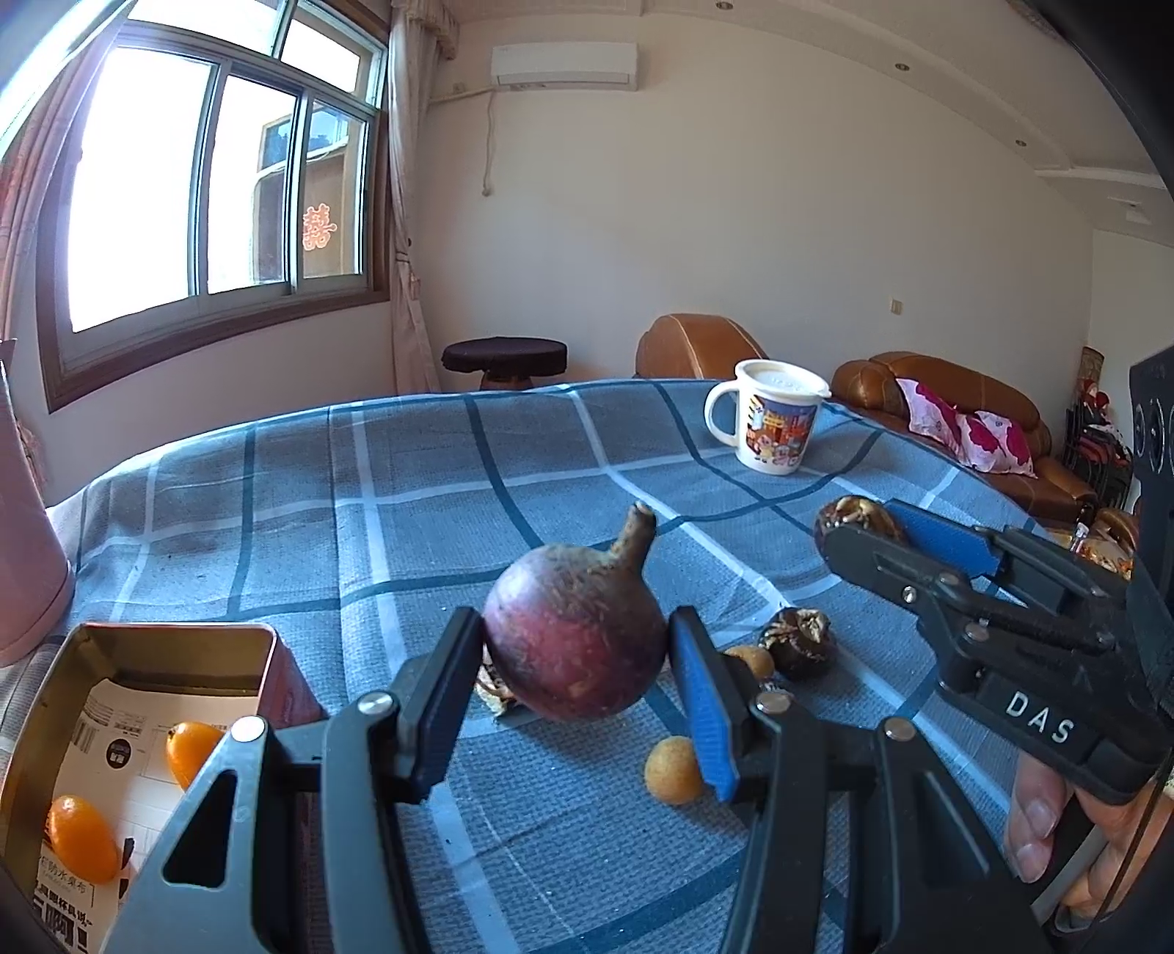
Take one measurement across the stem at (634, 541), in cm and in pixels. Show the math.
Physical span ≈ 1.6 cm
Edge pixels: (623, 565), (650, 509)
Span in pixels = √((650 - 623)² + (565 - 509)²) = 62 px
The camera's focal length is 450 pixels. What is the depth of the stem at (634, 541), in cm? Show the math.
Distance = focal length × physical span / span in pixels = 450 × 1.6 / 62 = 11.6 cm
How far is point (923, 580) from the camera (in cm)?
10.0
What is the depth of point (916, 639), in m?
0.21
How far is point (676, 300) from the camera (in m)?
2.25
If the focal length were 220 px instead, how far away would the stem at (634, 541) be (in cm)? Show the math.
Distance = focal length × physical span / span in pixels = 220 × 1.6 / 62 = 5.7 cm
